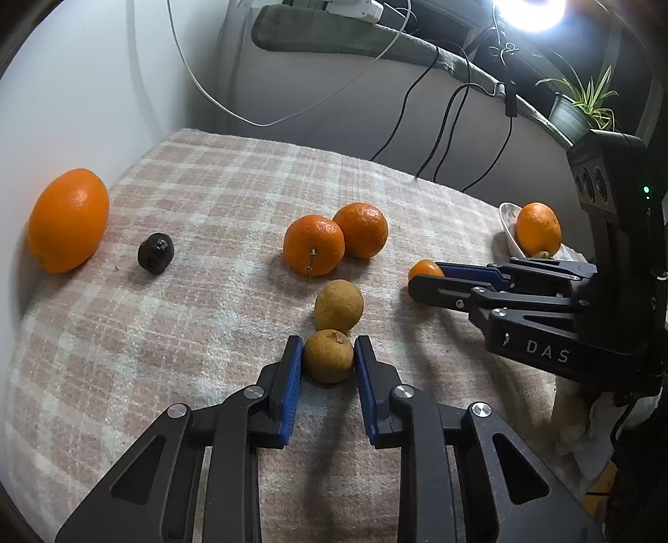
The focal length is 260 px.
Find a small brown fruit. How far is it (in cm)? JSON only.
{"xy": [328, 355], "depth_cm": 10.7}
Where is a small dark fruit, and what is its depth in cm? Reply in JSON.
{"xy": [155, 259], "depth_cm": 12.5}
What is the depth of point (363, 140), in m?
0.397
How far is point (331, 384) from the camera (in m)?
0.118
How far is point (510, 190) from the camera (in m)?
0.435
